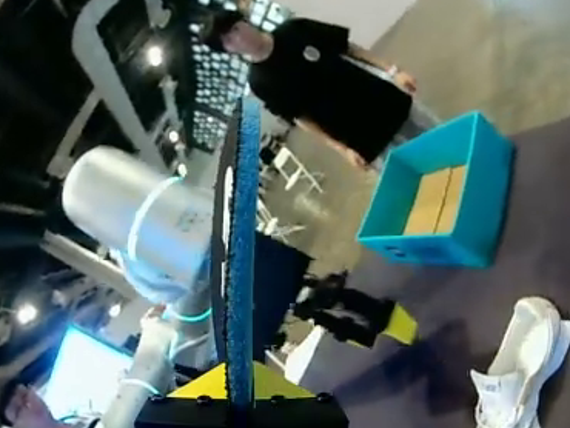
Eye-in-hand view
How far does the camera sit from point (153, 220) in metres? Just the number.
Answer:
0.28
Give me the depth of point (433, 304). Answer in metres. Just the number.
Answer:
0.66
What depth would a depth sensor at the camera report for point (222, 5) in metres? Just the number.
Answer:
6.05
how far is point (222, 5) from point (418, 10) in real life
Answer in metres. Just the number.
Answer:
4.18
